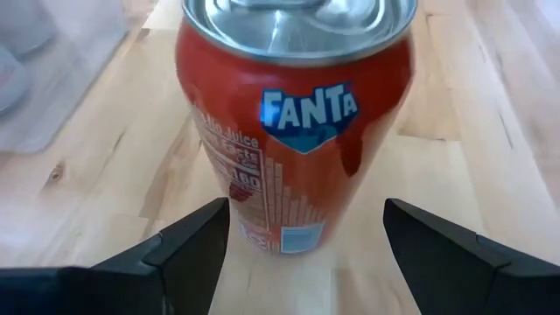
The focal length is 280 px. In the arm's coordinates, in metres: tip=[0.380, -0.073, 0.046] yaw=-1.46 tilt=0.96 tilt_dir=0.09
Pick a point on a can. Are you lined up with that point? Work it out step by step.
Can: at (296, 71)
Going straight down, the gripper lands at: (308, 209)
Offset right in the picture ≈ -0.010 m
Offset up in the picture ≈ 0.002 m
Picture right, in the arm's axes = (cos(yaw), sin(yaw)) = (cos(-1.46), sin(-1.46)) = (0.111, -0.994)
Picture up, in the arm's axes = (-sin(yaw), cos(yaw)) = (0.994, 0.111)
Move = offset right × picture right + offset up × picture up = -0.010 × (0.111, -0.994) + 0.002 × (0.994, 0.111) = (0.001, 0.010) m
New position = tip + move = (0.380, -0.073) + (0.001, 0.010) = (0.381, -0.063) m
Distance to move = √(0.001² + 0.010²) = 0.010 m
Lined up (within 0.02 m)? 0.010 < 0.02, so yes
